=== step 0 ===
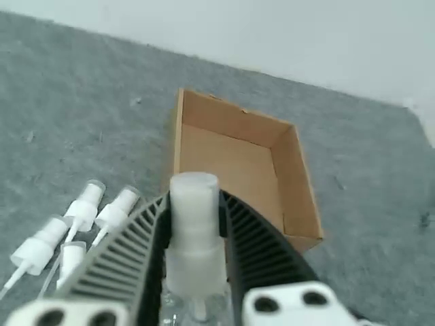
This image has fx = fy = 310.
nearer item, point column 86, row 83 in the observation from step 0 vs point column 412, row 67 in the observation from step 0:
point column 86, row 83 in the observation from step 0
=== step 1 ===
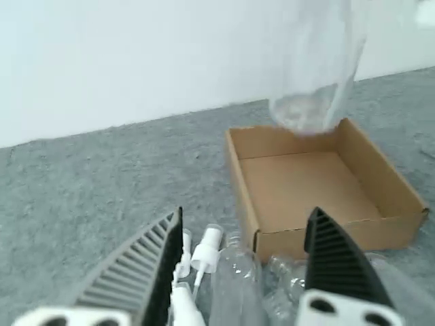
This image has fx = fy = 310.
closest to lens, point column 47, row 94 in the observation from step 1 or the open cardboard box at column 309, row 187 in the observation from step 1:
open cardboard box at column 309, row 187 in the observation from step 1
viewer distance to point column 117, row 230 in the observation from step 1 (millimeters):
399
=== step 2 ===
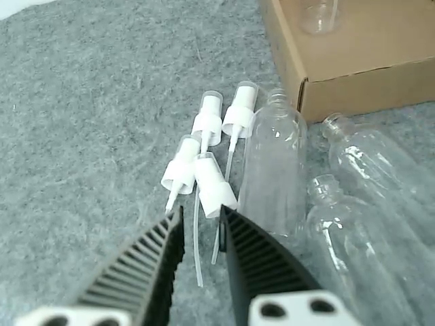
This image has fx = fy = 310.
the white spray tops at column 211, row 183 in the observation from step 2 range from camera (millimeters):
203
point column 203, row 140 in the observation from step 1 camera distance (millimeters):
534
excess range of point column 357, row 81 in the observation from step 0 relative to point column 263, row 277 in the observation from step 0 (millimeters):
598
